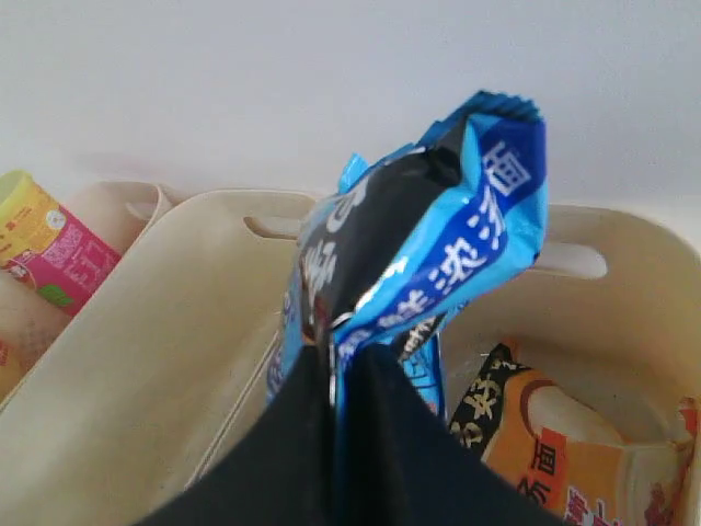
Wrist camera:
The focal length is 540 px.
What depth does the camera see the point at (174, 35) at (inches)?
11.1 in.

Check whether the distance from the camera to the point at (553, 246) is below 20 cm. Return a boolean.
False

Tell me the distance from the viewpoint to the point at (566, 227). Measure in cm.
25.1 cm.

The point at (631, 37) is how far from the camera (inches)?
6.7 in.

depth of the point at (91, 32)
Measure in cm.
32.3 cm.

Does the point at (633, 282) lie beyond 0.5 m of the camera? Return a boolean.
False

